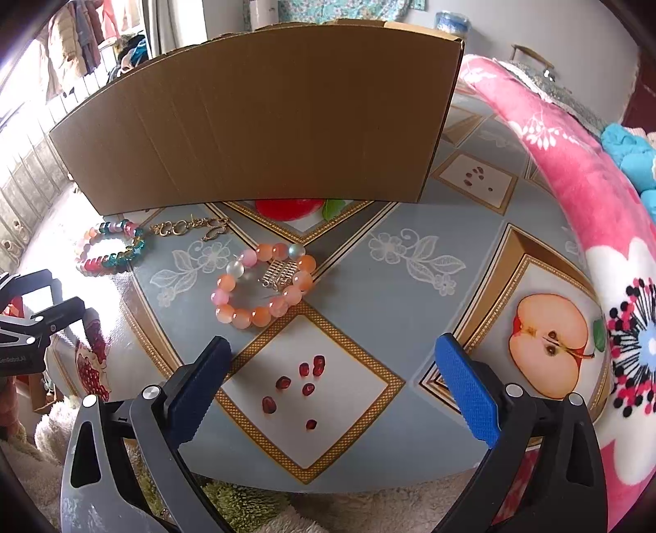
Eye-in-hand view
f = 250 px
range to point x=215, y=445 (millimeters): 78
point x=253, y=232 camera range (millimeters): 138
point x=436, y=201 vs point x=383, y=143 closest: point x=383, y=143
